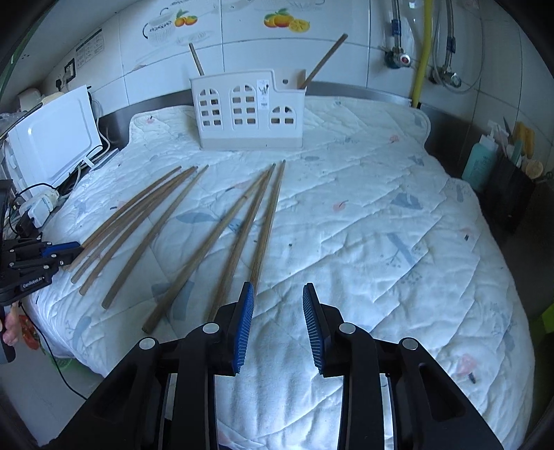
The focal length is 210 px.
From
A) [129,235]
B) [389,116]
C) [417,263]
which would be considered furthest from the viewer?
[389,116]

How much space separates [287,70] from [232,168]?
209 mm

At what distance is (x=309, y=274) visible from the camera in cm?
16.8

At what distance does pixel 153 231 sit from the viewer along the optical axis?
207 millimetres

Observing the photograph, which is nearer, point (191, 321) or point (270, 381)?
point (270, 381)

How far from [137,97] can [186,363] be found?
0.693m

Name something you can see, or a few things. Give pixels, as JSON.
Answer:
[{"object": "teal bottle", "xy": [480, 162]}, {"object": "white appliance", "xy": [52, 138]}, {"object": "black utensil caddy", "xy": [508, 194]}]

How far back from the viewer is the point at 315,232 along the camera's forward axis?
202 mm

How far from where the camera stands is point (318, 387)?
0.348 ft

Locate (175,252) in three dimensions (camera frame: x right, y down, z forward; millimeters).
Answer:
(-97, 16, 188)

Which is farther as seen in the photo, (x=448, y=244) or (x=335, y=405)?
(x=448, y=244)

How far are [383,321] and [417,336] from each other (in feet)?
0.106

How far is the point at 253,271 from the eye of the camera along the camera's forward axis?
0.557 ft

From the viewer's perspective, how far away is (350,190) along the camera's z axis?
254 mm

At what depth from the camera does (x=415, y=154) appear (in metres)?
0.364

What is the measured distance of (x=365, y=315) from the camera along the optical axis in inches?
5.51

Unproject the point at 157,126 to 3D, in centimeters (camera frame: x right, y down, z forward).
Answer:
(-31.9, -29.4, 45.4)

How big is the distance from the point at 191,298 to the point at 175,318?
0.022 meters
